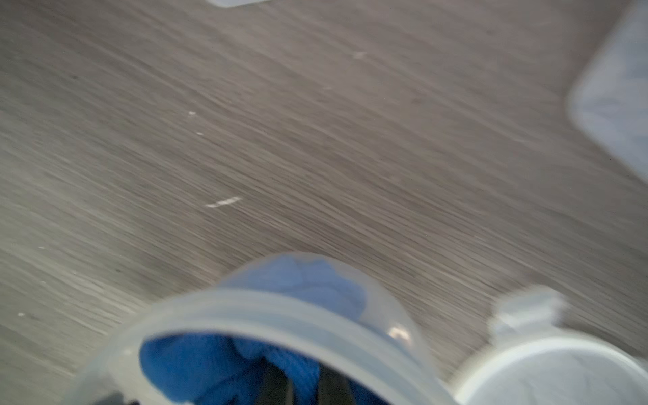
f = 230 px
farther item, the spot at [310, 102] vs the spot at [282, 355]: the spot at [310, 102]
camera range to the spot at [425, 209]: 14 cm
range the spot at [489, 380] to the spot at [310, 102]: 20 cm
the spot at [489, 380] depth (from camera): 15 cm
